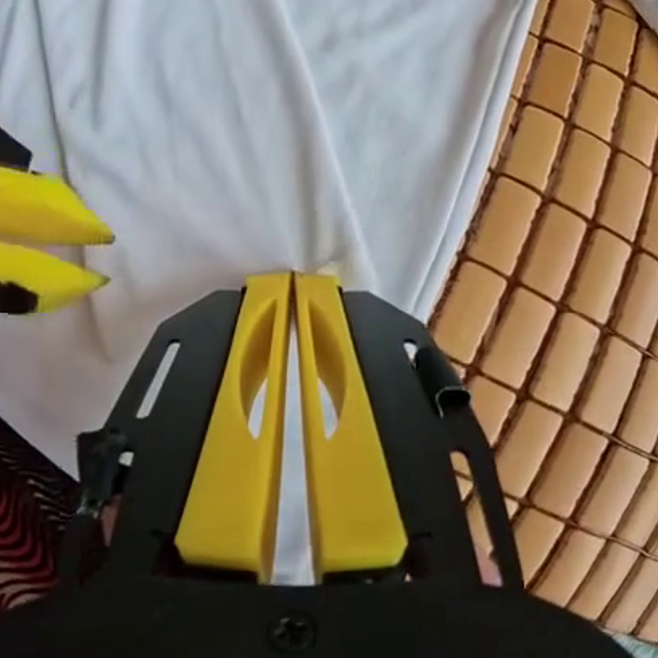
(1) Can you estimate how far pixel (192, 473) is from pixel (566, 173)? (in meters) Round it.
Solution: It comes to 0.19m.
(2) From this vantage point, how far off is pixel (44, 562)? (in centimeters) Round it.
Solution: I'd estimate 32cm.
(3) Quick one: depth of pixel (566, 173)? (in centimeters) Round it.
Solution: The depth is 18cm.
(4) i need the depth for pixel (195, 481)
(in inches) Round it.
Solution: Somewhere near 3in.
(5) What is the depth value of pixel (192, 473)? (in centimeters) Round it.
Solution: I'd say 7cm.
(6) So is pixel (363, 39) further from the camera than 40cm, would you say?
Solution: no
